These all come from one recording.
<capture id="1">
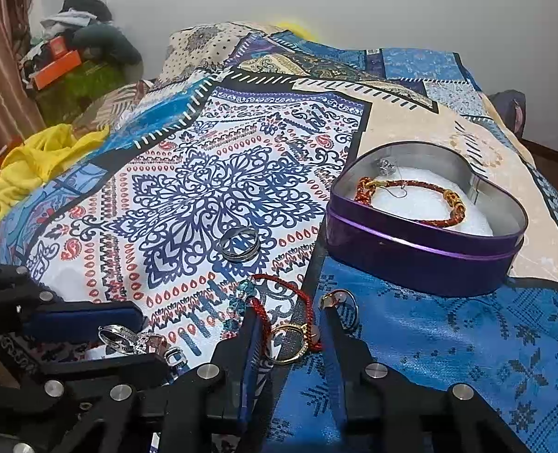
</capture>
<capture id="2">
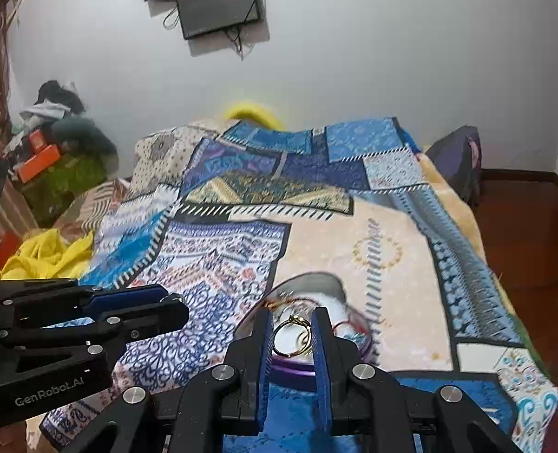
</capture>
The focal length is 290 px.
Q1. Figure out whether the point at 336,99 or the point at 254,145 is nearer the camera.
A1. That's the point at 254,145.

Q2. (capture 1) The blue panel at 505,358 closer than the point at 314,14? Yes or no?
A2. yes

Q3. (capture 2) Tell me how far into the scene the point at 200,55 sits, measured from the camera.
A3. Its depth is about 125.2 cm.

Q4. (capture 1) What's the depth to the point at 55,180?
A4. 17.8 cm from the camera.

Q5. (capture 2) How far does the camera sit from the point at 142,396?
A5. I'd say 6.2 cm.

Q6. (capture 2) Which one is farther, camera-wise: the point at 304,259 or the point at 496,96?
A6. the point at 496,96

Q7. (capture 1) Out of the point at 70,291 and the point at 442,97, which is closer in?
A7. The point at 70,291, by the look of it.

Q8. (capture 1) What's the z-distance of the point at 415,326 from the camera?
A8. It's about 10.5 cm away.

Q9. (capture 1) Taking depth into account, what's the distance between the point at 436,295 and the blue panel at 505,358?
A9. Somewhere around 4.4 cm.

